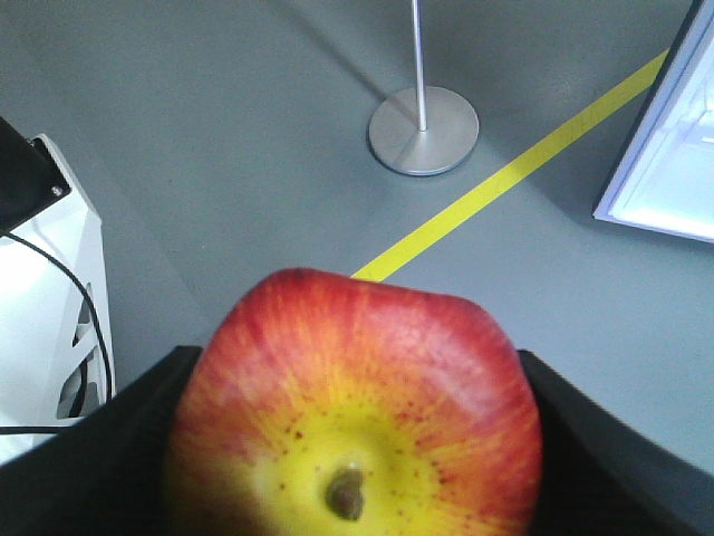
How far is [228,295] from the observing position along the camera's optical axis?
1.25 meters

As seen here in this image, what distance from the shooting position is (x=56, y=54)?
1.73 m

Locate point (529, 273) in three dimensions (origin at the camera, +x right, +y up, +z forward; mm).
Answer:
(376, -59, 1200)

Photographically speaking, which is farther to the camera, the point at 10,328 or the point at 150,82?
the point at 150,82

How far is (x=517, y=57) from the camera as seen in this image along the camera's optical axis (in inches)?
59.68

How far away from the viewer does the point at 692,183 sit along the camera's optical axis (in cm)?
100.7

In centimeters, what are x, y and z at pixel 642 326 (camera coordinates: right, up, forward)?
(57.6, -16.3, 111.9)

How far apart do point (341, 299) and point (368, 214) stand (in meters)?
1.22

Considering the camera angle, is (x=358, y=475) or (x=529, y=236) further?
(x=529, y=236)

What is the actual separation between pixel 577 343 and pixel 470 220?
355 millimetres

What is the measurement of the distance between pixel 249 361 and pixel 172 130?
1.55 metres

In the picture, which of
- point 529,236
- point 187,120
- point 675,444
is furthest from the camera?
point 187,120

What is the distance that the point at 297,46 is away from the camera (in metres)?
1.63

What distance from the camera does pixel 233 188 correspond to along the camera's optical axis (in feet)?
4.58

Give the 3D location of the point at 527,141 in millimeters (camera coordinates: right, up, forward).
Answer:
(424, 260, 1373)

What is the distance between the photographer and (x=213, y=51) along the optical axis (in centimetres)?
166.1

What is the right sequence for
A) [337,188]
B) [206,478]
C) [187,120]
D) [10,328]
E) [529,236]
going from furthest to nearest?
[187,120] → [337,188] → [529,236] → [10,328] → [206,478]

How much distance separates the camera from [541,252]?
122.0cm

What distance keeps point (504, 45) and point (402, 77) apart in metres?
0.30

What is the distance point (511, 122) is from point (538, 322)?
54.2 centimetres

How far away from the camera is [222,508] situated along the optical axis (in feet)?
0.28

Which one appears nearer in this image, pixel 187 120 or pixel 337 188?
pixel 337 188

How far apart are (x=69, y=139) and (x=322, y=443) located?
168.7cm
